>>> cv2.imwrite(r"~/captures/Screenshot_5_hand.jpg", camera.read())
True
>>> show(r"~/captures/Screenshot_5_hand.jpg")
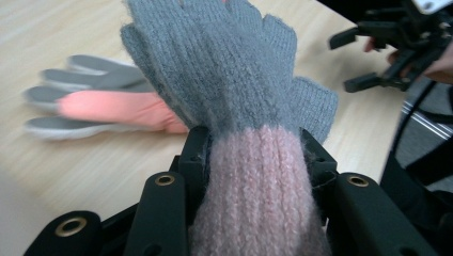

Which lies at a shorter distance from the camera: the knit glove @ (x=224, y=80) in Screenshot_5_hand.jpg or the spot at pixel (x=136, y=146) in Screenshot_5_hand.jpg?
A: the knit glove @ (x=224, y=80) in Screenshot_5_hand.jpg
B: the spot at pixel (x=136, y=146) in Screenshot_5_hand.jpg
A: the knit glove @ (x=224, y=80) in Screenshot_5_hand.jpg

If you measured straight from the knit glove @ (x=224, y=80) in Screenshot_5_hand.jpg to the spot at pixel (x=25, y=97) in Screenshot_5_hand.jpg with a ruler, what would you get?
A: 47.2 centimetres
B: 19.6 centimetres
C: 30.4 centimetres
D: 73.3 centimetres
C: 30.4 centimetres

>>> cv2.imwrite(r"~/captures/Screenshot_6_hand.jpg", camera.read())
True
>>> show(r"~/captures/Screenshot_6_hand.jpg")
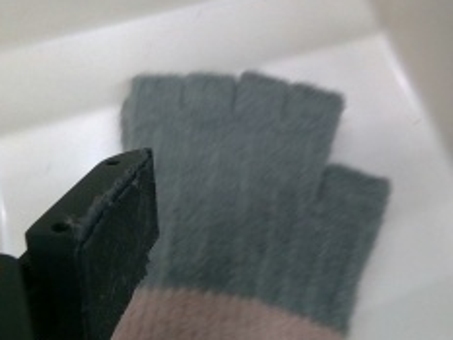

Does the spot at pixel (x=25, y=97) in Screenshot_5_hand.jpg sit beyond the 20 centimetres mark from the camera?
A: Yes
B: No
A: Yes

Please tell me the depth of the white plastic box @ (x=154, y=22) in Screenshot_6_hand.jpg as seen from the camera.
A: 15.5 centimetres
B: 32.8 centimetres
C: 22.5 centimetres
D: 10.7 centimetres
C: 22.5 centimetres

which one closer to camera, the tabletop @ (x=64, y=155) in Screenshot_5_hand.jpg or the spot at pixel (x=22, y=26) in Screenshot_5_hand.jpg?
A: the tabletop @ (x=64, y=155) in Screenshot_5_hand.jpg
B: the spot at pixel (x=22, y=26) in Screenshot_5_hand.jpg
A: the tabletop @ (x=64, y=155) in Screenshot_5_hand.jpg

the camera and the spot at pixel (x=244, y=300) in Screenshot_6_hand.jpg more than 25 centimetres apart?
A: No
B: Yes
A: No

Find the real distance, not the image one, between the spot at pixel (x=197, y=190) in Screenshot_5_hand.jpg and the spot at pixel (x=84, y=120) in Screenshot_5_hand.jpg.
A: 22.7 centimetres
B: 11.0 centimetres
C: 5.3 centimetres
A: 22.7 centimetres

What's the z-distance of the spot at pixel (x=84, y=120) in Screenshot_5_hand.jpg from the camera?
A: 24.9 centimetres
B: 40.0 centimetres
A: 24.9 centimetres

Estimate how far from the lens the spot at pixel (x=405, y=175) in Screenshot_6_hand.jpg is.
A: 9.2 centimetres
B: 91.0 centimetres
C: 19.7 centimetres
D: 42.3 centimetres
C: 19.7 centimetres

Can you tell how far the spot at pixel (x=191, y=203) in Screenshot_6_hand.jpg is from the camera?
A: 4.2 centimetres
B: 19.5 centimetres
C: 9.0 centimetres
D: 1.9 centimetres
B: 19.5 centimetres

